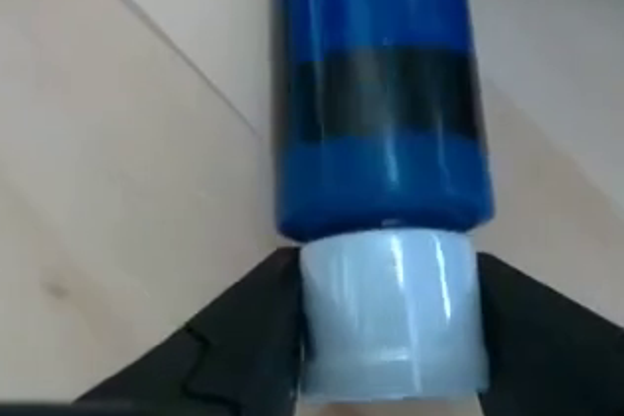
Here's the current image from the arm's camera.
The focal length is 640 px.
[request] how far away is the white cap from the camera in this shot
[reply] 87 mm
[request] The white cap width?
[reply] 25 mm
